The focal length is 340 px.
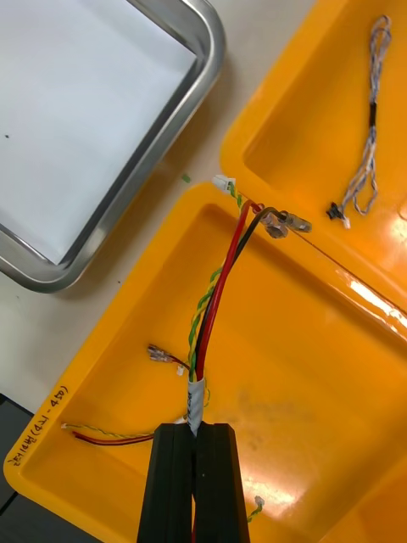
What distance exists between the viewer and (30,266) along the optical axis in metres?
0.286

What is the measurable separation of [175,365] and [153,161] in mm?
186

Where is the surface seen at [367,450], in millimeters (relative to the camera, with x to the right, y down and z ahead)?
(172, 180, 333)

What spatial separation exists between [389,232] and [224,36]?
8.07 inches

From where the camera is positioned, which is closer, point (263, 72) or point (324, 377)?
point (263, 72)

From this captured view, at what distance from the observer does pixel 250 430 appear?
33.2 cm

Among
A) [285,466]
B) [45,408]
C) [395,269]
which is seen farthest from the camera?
[285,466]

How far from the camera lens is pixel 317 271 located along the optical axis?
23.2 cm

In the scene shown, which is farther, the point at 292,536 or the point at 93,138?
the point at 292,536

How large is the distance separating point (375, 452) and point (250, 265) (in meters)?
0.232

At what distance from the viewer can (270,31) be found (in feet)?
0.854

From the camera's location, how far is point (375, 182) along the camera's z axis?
0.906 feet

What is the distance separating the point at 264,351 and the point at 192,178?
0.560 ft

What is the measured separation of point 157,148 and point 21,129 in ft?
0.409

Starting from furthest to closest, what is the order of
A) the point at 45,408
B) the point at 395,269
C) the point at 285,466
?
the point at 285,466 → the point at 395,269 → the point at 45,408

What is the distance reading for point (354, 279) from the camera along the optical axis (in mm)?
232

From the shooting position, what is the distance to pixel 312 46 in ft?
0.666

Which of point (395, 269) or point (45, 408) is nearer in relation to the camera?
point (45, 408)

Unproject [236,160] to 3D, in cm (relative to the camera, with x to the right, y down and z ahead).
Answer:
(2.7, -7.2, 21.8)

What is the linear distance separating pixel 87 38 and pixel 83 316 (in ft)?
0.775

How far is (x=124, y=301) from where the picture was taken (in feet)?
0.797

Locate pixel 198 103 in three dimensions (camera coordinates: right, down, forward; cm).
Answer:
(0.2, -12.2, 24.3)

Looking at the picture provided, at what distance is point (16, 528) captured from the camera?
397 millimetres
